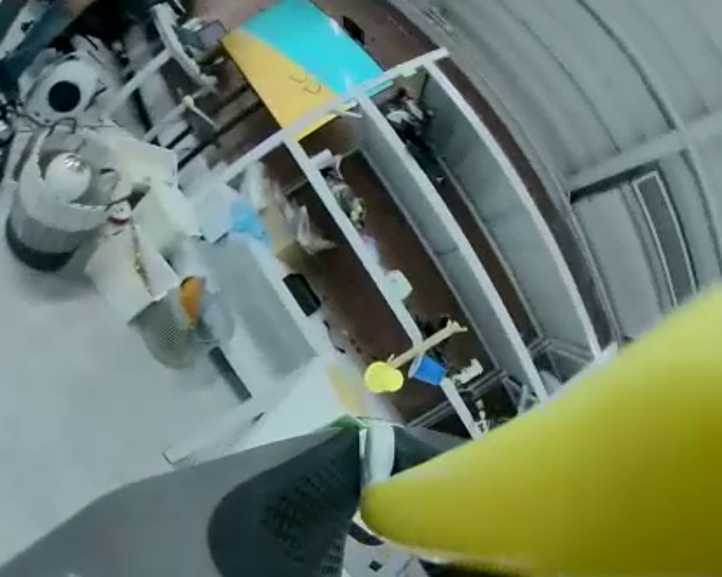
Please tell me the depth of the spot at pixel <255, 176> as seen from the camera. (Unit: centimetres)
It's roughly 131.3 cm from the lens.
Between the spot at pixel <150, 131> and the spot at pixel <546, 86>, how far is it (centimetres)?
Roughly 317.8 cm.
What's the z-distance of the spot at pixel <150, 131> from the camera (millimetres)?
Maybe 1684 mm.
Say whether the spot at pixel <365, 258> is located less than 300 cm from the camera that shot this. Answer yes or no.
yes
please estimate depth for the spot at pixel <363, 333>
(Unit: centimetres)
About 188.6 cm.
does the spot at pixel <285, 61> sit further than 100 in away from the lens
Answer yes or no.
no
